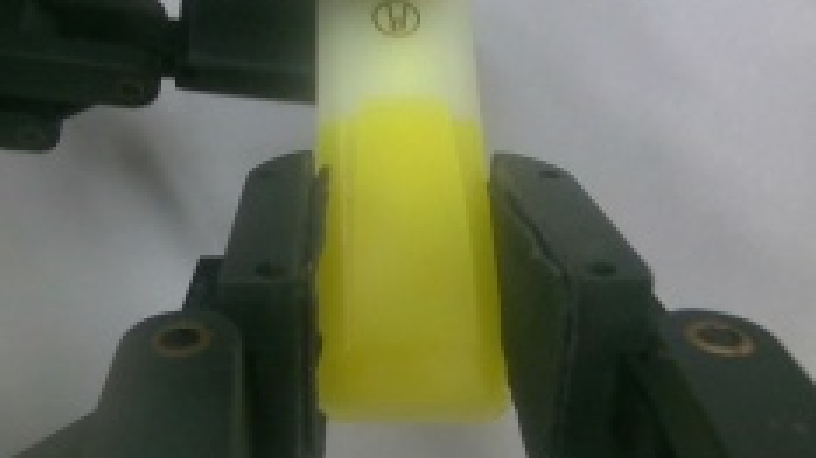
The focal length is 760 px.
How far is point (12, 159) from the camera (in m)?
0.203
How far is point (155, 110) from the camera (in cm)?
19.7
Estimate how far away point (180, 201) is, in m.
0.185
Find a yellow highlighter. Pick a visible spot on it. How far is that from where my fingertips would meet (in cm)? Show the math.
Where the fingertips would meet: pixel (395, 214), depth: about 11.2 cm
Yellow highlighter: pixel (404, 281), depth: about 7.9 cm
Forward = object depth - fingertip depth = 7.9 - 11.2 = -3.3 cm
Right of the fingertips: about -0.2 cm
Down from the fingertips: about 0.5 cm
Straight-line distance = sqrt(forward^2 + right^2 + down^2) = sqrt((-3.3)^2 + (-0.2)^2 + 0.5^2) = 3.3 cm
